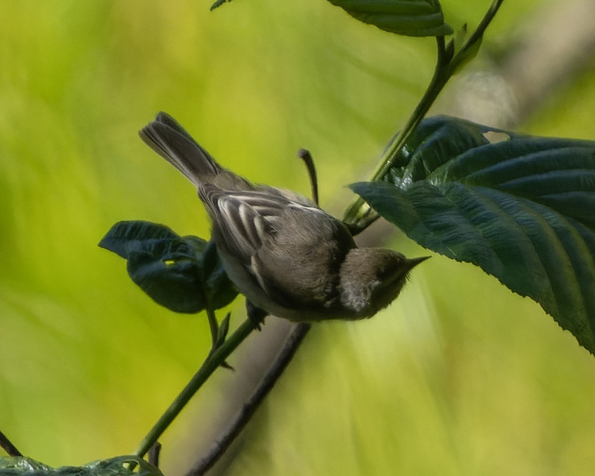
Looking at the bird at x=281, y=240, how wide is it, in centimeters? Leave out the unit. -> 4.7
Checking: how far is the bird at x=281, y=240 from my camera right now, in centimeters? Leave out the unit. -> 40.0
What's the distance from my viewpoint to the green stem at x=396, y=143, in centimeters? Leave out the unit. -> 29.1
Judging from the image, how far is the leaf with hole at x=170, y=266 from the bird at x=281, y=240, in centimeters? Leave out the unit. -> 8.1
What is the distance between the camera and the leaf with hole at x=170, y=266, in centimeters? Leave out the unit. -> 32.8
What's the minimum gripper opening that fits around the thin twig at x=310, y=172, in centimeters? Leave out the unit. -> 0.3
